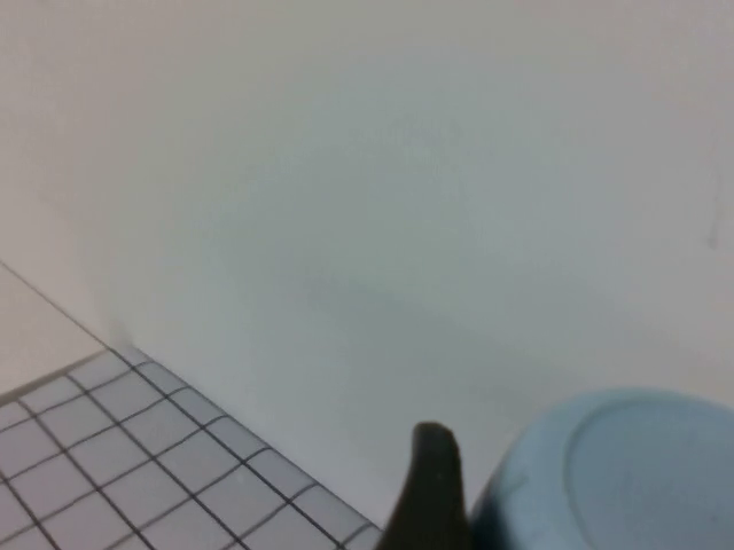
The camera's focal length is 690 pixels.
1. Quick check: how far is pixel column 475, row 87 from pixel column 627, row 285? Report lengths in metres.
0.091m
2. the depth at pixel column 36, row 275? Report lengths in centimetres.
65.9cm
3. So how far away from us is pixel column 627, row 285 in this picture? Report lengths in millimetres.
244mm
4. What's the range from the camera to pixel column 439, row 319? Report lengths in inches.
12.3in
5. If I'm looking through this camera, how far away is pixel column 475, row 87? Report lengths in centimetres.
25.8cm
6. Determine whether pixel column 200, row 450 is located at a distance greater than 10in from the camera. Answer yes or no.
yes
